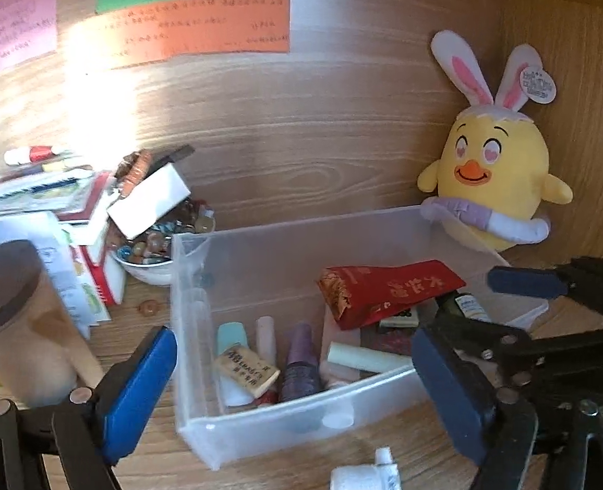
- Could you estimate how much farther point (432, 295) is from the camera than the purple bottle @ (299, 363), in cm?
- 4.5 cm
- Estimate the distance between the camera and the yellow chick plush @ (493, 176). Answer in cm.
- 29.9 cm
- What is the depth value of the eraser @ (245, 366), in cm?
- 20.2 cm
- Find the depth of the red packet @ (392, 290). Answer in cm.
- 26.0 cm
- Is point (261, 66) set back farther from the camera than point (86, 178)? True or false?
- True
